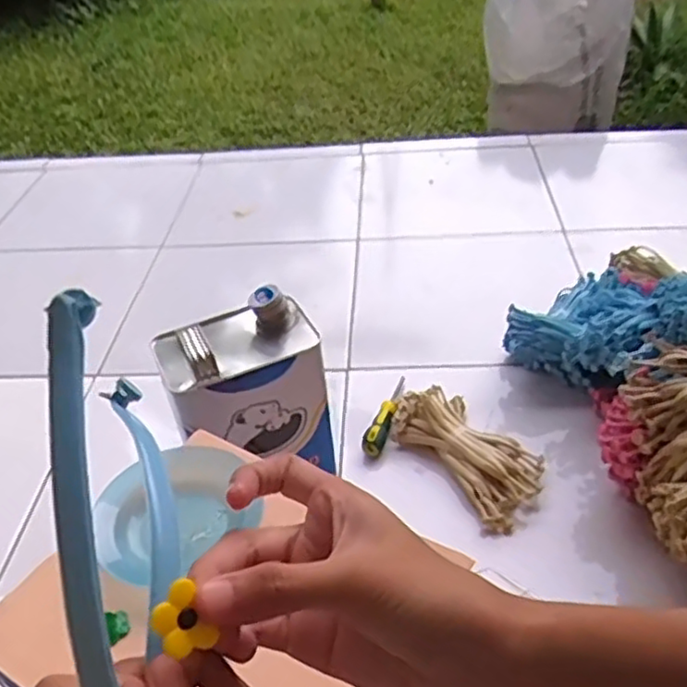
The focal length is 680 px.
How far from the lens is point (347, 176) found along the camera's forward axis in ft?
5.104

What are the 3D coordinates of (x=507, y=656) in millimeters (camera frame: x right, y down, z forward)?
(55, 104, 222)

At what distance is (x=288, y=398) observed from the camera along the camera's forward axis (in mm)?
730

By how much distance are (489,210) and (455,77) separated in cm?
114.1

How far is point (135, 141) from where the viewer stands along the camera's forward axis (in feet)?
7.436

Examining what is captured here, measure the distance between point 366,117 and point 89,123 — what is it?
3.041ft

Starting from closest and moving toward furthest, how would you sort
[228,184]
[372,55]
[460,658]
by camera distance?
[460,658], [228,184], [372,55]

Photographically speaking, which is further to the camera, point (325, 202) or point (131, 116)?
point (131, 116)

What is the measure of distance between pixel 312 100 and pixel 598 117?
0.989m

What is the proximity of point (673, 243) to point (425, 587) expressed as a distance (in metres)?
1.245

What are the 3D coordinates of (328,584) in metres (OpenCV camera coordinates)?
(-0.005, 0.079, 0.218)

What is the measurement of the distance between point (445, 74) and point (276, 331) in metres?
2.108

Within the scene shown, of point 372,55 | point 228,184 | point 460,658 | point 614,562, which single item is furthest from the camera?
point 372,55

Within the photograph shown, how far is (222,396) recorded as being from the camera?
0.691m

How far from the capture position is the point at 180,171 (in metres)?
1.641

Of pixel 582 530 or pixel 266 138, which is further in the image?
pixel 266 138

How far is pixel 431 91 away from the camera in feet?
8.071

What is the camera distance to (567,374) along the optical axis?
920 mm

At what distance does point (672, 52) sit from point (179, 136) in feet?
5.299

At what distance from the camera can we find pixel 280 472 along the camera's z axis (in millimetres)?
276

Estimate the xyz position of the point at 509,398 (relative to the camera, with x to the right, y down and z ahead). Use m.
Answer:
(0.244, 0.082, 1.003)

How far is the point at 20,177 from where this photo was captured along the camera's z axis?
1.574 metres

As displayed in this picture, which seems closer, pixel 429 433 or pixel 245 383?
pixel 245 383
